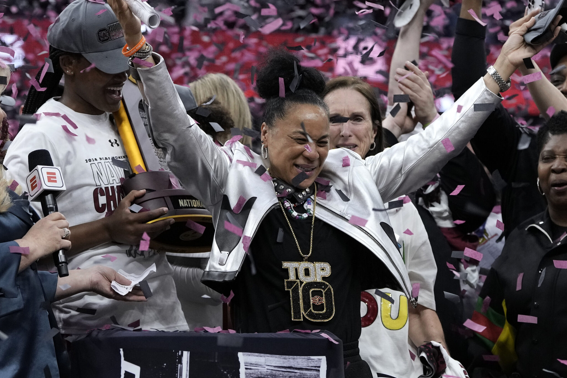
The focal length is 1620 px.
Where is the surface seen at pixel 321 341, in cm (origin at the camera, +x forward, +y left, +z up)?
(484, -11, -45)

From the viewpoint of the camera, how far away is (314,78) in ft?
19.5

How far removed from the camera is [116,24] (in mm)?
6397

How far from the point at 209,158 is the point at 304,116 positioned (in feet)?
1.24

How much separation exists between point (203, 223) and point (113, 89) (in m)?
0.67

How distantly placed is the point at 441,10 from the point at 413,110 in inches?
188

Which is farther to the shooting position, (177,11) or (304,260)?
(177,11)

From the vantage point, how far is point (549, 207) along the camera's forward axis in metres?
7.49

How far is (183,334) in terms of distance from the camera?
4.91 meters

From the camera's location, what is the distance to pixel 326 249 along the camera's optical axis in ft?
18.1

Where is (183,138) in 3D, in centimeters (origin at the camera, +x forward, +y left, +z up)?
(525, 32, 16)

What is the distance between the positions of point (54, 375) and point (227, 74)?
8316mm

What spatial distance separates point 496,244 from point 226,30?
234 inches

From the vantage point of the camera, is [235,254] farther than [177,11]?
No

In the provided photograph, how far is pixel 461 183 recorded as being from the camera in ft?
28.6

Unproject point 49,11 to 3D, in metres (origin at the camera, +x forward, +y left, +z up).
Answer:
(14.61, 2.10, 1.59)

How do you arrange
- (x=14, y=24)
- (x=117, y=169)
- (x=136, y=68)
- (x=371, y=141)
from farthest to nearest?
1. (x=14, y=24)
2. (x=371, y=141)
3. (x=117, y=169)
4. (x=136, y=68)

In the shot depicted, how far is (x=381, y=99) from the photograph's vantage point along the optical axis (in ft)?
39.1

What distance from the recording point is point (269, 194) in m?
5.54

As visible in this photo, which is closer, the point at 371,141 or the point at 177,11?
the point at 371,141

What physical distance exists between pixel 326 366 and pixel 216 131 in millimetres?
3235

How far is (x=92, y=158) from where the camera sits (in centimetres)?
620

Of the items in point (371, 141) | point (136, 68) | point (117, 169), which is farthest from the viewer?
point (371, 141)
